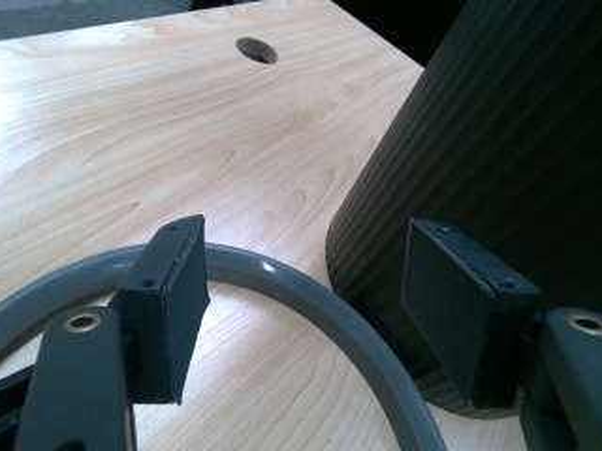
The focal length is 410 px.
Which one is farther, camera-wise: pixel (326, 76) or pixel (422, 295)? Pixel (326, 76)
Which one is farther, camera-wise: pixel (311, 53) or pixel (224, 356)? Pixel (311, 53)
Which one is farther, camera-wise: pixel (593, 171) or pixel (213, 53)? Pixel (213, 53)
